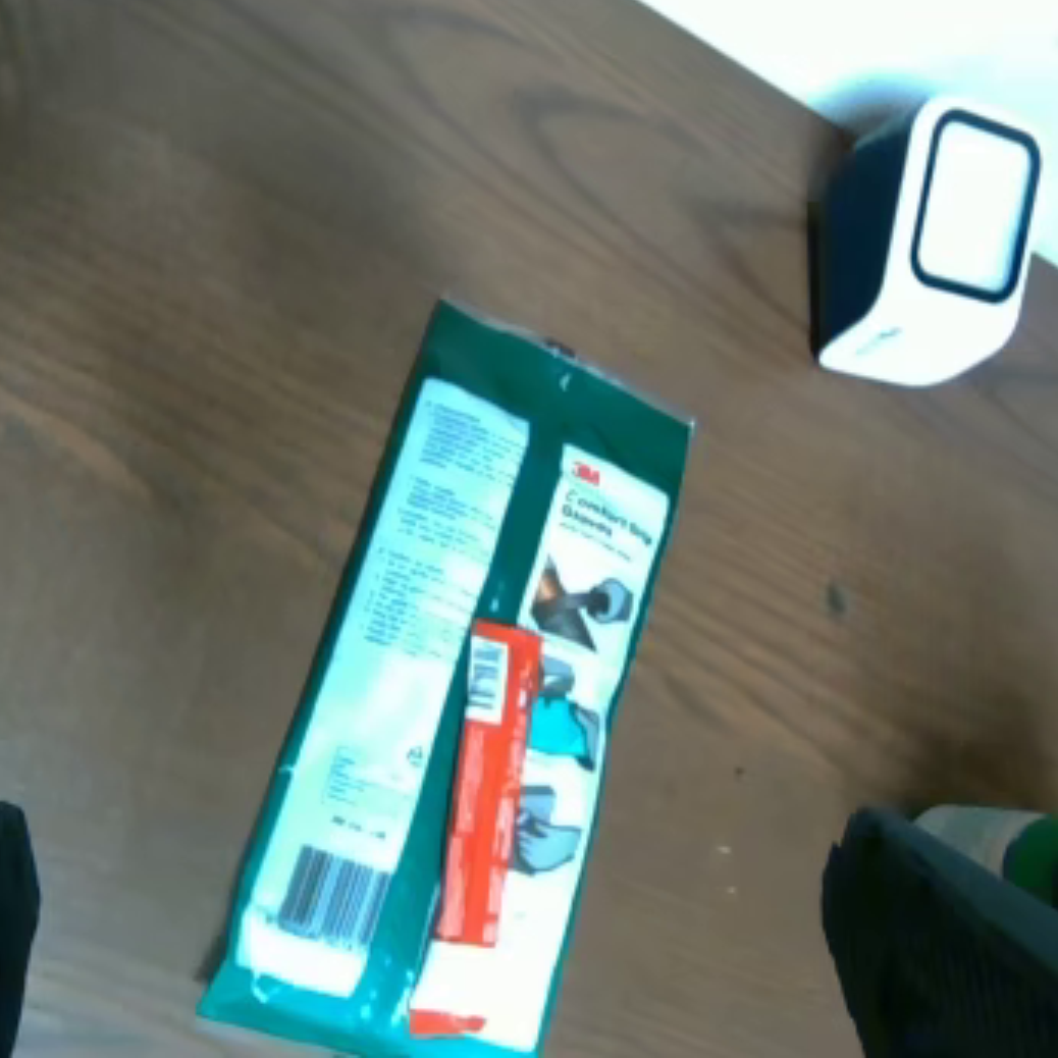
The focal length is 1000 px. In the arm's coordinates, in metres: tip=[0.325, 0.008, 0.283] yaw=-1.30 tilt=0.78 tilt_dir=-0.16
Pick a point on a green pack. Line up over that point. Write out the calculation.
Green pack: pixel (527, 478)
Going straight down, the gripper lands at: (106, 774)
Offset right in the picture ≈ 0.163 m
Offset up in the picture ≈ 0.126 m
Picture right, in the arm's axes = (cos(yaw), sin(yaw)) = (cos(-1.30), sin(-1.30)) = (0.267, -0.964)
Picture up, in the arm's axes = (-sin(yaw), cos(yaw)) = (0.964, 0.267)
Move = offset right × picture right + offset up × picture up = 0.163 × (0.267, -0.964) + 0.126 × (0.964, 0.267) = (0.165, -0.123) m
Target = tip + move = (0.325, 0.008) + (0.165, -0.123) = (0.490, -0.115) m
Length of the move = √(0.165² + (-0.123)²) = 0.206 m
Lined up before the move (within 0.02 m)? 0.206 ≥ 0.02, so no
